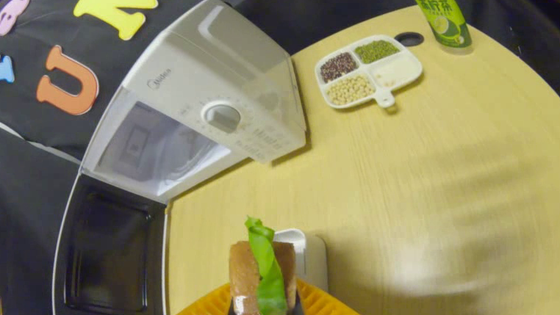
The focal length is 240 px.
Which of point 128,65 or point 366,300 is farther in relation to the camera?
point 128,65

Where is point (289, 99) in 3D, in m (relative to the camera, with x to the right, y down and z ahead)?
(0.016, -0.098, 0.340)

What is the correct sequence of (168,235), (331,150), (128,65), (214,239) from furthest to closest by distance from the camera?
(128,65) → (168,235) → (214,239) → (331,150)

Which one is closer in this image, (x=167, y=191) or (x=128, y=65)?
(x=167, y=191)

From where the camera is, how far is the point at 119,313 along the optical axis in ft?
0.89

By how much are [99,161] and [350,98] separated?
1.572 ft

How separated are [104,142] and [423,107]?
1.613ft

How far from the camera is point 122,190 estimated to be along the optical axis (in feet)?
1.40

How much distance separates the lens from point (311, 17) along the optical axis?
0.52 metres

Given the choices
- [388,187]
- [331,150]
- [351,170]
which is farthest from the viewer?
[331,150]

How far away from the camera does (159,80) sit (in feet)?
0.69

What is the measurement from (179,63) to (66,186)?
86.8 cm

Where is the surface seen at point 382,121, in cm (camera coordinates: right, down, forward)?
(13.6, -5.8, 29.1)

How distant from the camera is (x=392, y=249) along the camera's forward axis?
0.20 meters

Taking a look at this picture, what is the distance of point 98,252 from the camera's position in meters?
0.32

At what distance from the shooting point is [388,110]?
0.29 m

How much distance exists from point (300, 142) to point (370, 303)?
243 mm

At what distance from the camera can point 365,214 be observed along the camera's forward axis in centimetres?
24.5

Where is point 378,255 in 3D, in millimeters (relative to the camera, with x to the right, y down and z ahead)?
(106, 110, 212)

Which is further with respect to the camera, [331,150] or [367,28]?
[367,28]

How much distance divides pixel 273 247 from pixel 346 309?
55mm

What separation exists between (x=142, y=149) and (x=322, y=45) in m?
0.45

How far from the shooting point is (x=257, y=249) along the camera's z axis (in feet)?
0.36
